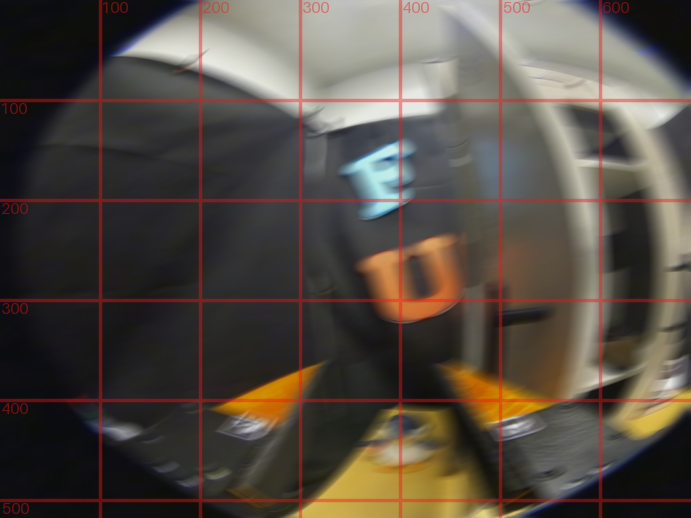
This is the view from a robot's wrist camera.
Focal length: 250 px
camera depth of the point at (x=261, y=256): 76.1 centimeters
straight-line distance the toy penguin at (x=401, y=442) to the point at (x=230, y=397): 50.3 centimeters
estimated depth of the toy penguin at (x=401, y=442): 41.8 centimeters
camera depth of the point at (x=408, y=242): 89.4 centimeters
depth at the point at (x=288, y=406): 8.9 centimeters
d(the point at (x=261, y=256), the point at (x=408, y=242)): 53.0 centimeters
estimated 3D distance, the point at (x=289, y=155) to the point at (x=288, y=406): 96.2 centimeters
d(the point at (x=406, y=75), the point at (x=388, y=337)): 193.8 centimeters
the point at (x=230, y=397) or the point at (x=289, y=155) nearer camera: the point at (x=230, y=397)
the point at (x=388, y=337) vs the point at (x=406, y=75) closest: the point at (x=388, y=337)
